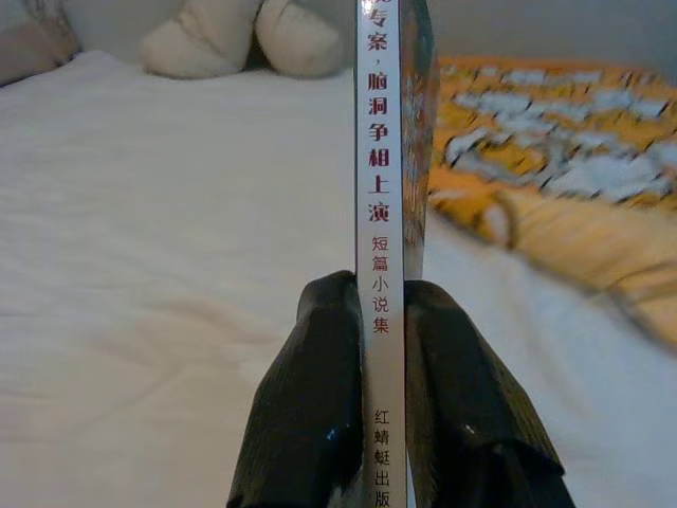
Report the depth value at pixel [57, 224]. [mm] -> about 467 millimetres
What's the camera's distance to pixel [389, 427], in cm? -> about 7.8 centimetres
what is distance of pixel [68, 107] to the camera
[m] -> about 0.813 metres
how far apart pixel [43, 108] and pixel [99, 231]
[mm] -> about 525 millimetres
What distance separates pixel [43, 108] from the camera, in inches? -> about 31.7 inches
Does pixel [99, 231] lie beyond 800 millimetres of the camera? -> no
